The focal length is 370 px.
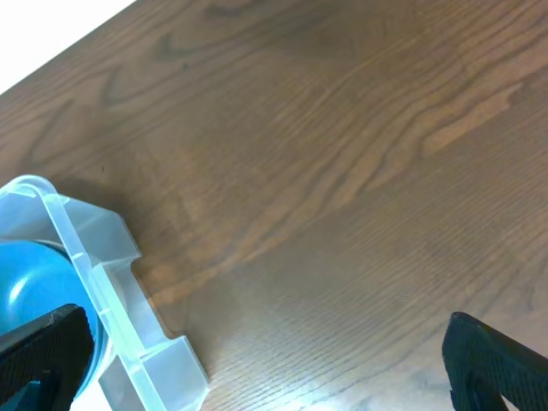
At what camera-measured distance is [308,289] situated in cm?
39.9

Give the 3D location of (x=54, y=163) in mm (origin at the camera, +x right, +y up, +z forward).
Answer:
(-278, 53, 457)

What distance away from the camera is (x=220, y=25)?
43.7 cm

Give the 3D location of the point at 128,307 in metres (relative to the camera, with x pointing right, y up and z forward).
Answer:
(-0.150, -0.106, 0.377)

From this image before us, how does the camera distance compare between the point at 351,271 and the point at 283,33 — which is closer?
the point at 351,271

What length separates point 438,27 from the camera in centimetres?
39.8

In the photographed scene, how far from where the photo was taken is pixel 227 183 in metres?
0.42

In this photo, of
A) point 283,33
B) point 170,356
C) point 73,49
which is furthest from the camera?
point 73,49

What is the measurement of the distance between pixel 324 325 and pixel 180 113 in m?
0.29

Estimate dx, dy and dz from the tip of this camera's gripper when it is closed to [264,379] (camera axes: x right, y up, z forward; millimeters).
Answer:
(-7, -153, 303)

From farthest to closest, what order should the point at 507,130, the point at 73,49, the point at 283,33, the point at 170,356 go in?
the point at 73,49
the point at 283,33
the point at 507,130
the point at 170,356

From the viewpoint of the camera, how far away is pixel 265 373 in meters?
0.40

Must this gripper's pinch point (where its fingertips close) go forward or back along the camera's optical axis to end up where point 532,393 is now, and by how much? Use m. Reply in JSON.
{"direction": "back", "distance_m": 0.031}

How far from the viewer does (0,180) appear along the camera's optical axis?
18.35 inches

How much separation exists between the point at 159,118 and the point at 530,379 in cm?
43.8

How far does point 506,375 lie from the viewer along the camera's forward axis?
7.0 centimetres

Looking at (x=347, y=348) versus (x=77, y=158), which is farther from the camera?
(x=77, y=158)

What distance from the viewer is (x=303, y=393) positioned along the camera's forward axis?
39.1 cm

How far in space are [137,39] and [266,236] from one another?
11.55 inches

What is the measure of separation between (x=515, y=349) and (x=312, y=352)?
34.6 cm

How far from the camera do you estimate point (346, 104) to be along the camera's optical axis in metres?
0.41

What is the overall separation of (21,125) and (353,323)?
47.8 cm

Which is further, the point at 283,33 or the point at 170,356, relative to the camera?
the point at 283,33

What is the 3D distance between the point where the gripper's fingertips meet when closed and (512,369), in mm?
54

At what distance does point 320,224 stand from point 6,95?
1.456 ft

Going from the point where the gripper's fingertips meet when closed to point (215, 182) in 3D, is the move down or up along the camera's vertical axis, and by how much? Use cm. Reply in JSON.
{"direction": "up", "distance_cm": 6.1}

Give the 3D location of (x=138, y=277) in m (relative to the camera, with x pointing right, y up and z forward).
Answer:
(-0.159, -0.085, 0.428)
